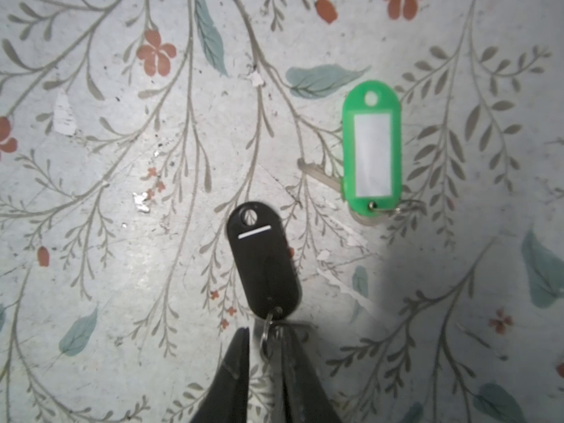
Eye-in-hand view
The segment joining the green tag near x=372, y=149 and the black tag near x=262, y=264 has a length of 6.1 cm.
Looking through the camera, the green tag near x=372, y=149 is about 9.4 cm away.
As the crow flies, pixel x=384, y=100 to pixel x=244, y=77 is 5.5 cm.
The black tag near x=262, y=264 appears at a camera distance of 9.9 cm.
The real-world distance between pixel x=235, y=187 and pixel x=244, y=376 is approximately 6.2 cm.
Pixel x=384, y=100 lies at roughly 9.3 cm from the camera.
